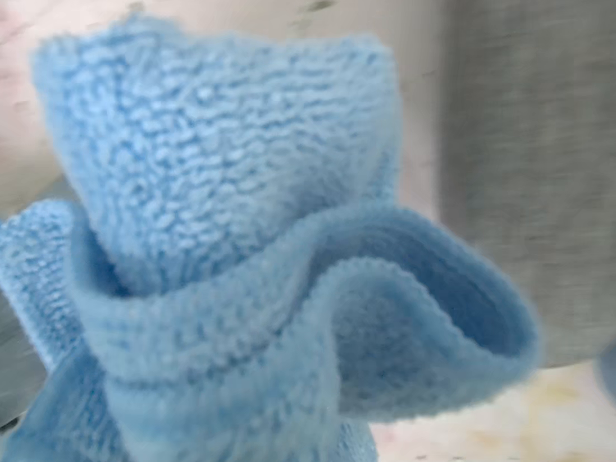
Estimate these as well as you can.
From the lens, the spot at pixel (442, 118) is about 159 mm away.
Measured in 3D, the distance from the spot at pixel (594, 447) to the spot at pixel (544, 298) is 118 mm.
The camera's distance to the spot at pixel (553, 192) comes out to 136 mm.
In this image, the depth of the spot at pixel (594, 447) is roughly 220 mm.
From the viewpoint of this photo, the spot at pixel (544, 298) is 150 mm away.
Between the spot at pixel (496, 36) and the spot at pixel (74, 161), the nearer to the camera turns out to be the spot at pixel (74, 161).
